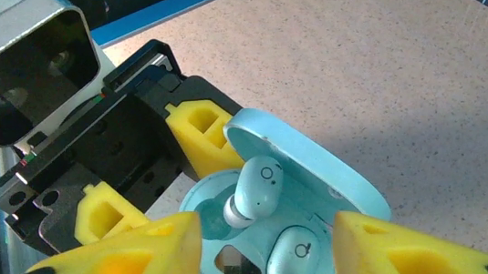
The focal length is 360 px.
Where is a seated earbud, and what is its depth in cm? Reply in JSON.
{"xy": [292, 260], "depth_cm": 13.3}
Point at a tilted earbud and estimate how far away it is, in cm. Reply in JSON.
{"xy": [259, 192], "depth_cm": 11.7}
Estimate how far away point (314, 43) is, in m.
0.556
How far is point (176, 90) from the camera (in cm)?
16.6
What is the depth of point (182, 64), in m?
0.554
